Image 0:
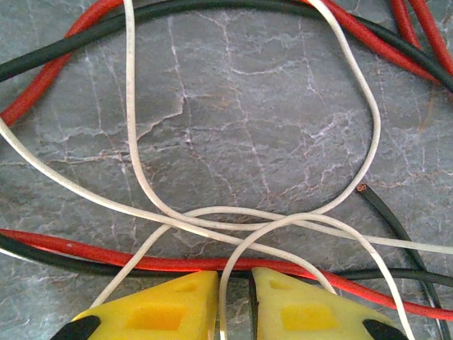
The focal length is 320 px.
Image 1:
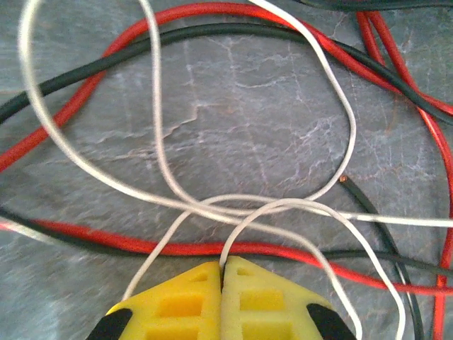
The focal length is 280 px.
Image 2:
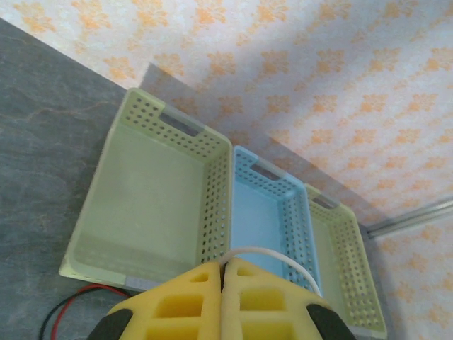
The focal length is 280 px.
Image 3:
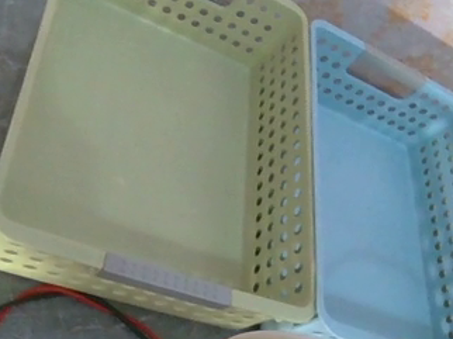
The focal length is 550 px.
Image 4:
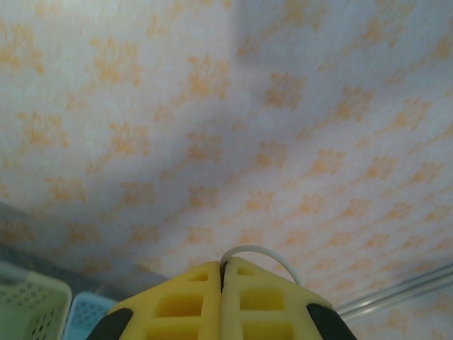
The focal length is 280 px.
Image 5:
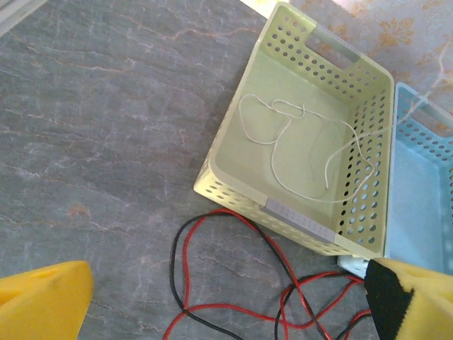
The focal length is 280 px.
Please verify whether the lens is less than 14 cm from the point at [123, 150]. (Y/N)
N.
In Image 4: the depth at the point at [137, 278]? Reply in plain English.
Maybe 54.8 cm.
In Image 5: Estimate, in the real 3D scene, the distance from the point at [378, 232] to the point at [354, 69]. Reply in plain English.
Around 25.3 cm, point to point.
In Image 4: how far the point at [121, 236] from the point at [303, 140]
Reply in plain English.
I get 32.7 cm.
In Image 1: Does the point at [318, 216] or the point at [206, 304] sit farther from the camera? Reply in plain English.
The point at [318, 216], I'd say.
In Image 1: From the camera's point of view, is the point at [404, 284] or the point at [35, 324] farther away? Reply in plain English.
The point at [404, 284], it's more distant.
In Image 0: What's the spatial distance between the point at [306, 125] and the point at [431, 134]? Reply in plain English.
It's about 4.4 cm.
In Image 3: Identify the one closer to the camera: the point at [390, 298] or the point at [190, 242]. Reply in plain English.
That's the point at [190, 242].
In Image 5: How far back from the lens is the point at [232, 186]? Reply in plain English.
Roughly 24.4 cm from the viewpoint.
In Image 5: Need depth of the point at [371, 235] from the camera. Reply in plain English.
About 30.4 cm from the camera.
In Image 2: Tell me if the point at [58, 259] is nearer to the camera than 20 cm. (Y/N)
N.
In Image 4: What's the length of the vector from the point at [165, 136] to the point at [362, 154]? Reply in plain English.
Looks like 28.6 cm.
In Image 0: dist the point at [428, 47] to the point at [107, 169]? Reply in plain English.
About 10.3 cm, straight-line.
